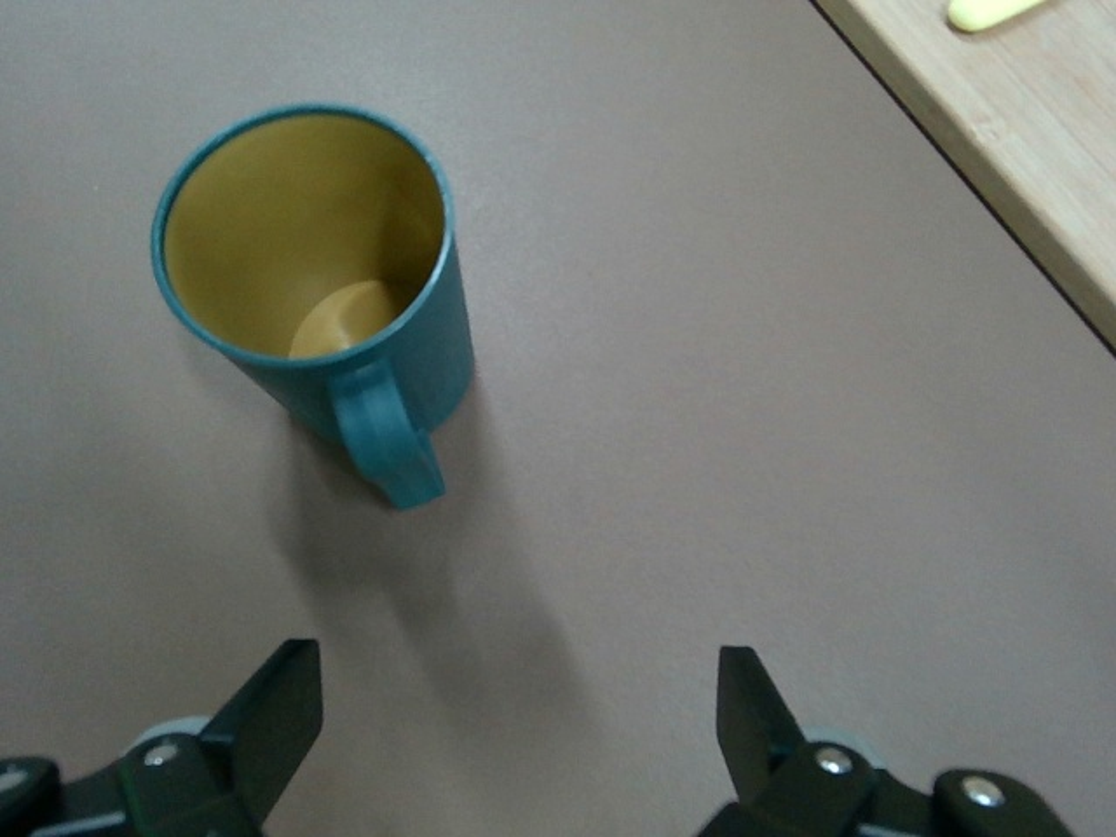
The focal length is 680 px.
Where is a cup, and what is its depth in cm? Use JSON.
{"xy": [304, 251], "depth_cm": 24.6}
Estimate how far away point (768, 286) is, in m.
0.291
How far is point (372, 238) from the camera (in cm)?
25.3
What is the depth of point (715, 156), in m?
0.312
